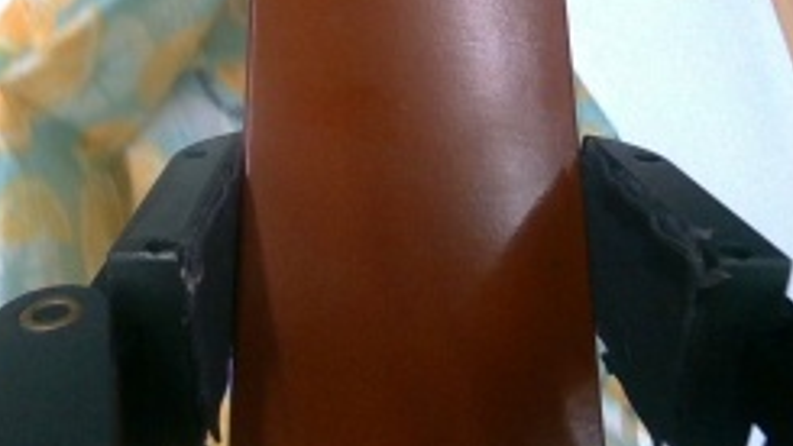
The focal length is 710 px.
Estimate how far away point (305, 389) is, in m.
0.084
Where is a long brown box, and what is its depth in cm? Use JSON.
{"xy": [415, 392], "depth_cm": 8.4}
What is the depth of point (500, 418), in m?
0.084
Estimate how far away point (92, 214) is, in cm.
22.4
